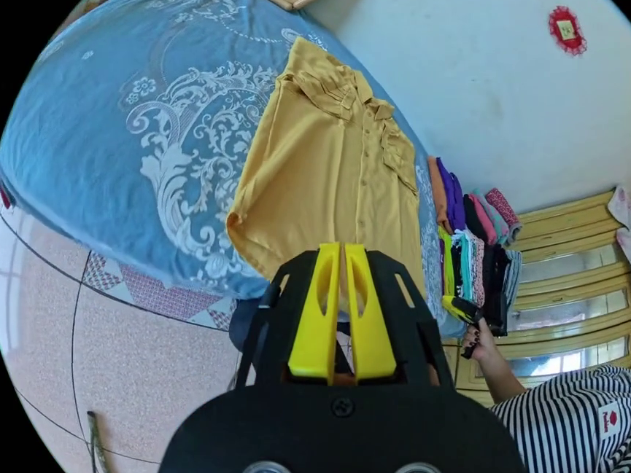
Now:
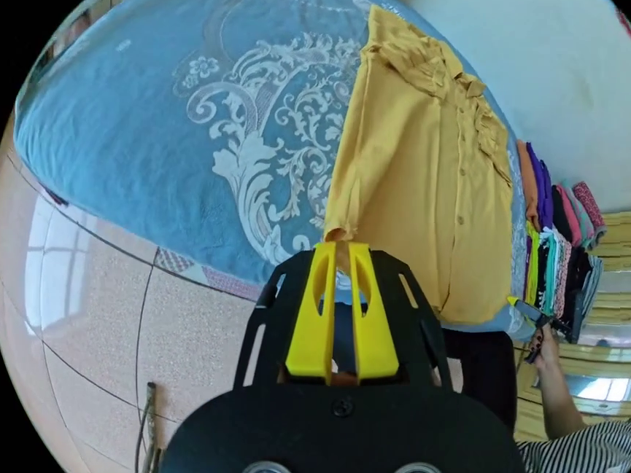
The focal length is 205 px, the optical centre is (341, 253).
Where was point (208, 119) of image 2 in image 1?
[141, 130]
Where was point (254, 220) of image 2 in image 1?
[169, 213]
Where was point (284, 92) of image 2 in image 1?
[203, 112]
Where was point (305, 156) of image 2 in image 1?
[214, 164]
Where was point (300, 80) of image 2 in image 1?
[218, 103]
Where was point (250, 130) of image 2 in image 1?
[173, 141]
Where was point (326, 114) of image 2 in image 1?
[236, 131]
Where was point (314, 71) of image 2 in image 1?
[231, 95]
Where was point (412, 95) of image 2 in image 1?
[317, 117]
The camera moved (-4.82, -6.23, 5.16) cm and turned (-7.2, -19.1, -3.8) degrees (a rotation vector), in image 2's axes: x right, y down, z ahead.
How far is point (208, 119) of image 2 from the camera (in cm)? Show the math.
Same point in image 1: (141, 130)
Lens distortion: too large to triangulate
Depth by eye ~ 19.7 cm
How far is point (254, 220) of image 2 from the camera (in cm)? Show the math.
Same point in image 1: (169, 213)
Lens distortion: too large to triangulate
Depth by eye ~ 23.1 cm
